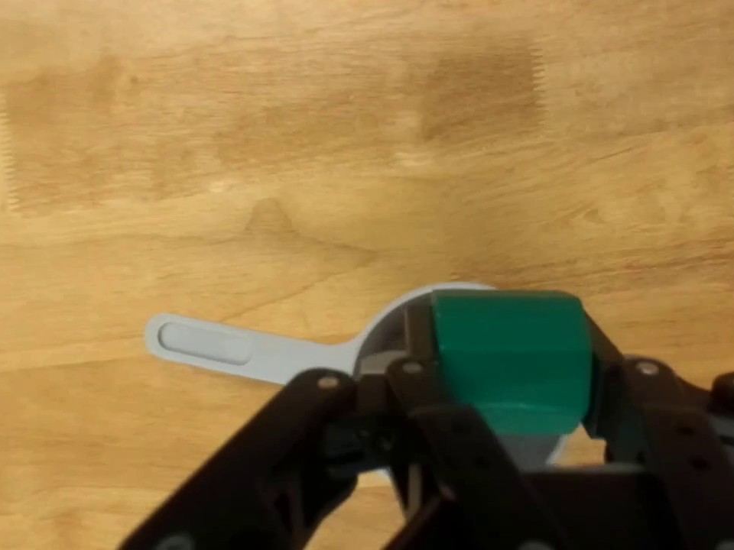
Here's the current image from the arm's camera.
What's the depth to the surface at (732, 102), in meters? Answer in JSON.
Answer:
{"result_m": 0.246}
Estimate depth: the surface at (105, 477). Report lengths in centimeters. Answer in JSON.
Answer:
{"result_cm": 29.7}
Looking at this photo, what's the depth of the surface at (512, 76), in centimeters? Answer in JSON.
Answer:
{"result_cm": 26.1}
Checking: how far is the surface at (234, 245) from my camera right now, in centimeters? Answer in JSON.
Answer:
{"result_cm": 28.3}
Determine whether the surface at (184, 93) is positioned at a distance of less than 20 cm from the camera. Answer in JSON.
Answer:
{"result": false}
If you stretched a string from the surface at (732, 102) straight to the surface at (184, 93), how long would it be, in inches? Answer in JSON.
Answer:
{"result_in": 10.2}
